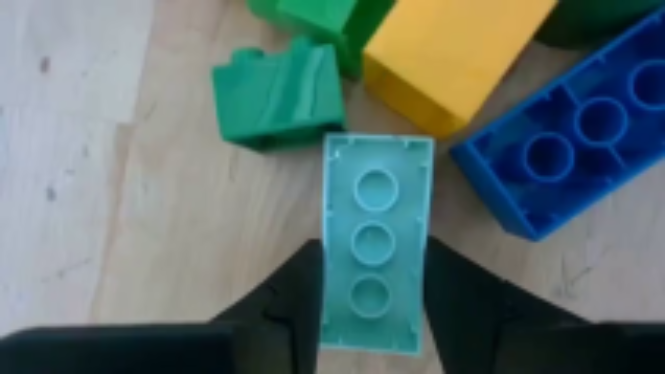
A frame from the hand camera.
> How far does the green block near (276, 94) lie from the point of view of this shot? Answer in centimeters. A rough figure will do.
about 8 centimeters
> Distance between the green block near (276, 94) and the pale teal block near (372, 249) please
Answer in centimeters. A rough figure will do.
about 5 centimeters
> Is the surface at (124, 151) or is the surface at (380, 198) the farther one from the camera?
the surface at (124, 151)
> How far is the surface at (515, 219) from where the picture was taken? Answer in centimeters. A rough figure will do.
about 9 centimeters
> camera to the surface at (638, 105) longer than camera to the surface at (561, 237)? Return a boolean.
false
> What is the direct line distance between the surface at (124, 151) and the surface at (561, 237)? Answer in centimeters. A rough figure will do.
about 15 centimeters
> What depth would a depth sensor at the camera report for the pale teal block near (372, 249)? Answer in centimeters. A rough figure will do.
about 10 centimeters
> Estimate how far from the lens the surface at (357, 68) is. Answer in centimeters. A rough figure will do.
about 10 centimeters
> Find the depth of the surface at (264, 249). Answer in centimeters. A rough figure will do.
about 12 centimeters
